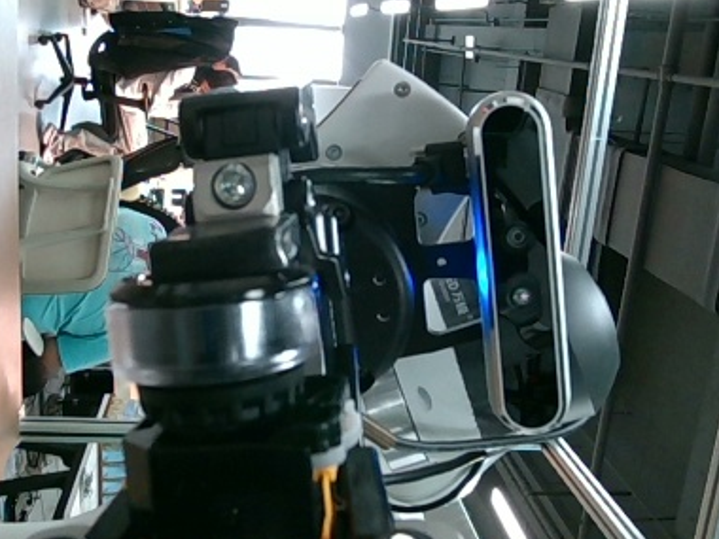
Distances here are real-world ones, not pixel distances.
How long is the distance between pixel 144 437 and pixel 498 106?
14.8cm

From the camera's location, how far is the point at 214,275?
0.473ft

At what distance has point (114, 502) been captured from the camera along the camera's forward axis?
137 millimetres

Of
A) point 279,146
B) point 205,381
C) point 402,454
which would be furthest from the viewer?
point 402,454

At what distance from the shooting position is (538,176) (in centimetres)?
23.0

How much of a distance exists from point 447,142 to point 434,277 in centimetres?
4.5

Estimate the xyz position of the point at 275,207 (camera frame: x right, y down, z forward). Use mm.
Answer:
(-18, -14, 158)

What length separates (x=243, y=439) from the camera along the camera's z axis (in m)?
0.137

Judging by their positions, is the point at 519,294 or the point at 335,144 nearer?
the point at 519,294

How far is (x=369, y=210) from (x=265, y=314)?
11.4 centimetres

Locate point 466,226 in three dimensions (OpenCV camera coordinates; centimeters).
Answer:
(3.5, -1.5, 24.8)

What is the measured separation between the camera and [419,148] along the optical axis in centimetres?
25.8

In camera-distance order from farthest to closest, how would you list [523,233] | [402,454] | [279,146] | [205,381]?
[402,454]
[523,233]
[279,146]
[205,381]

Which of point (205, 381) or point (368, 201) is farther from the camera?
point (368, 201)

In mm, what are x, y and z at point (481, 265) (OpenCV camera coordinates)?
(38, -2, 235)

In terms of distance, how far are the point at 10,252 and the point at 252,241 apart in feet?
4.588

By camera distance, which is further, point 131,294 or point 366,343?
point 366,343

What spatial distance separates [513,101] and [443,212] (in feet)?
0.141

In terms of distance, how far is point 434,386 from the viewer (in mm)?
272

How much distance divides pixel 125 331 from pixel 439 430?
16.1 cm

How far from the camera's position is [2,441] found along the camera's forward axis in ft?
4.611

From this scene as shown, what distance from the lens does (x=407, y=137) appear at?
261 mm

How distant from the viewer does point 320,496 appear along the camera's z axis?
138 mm
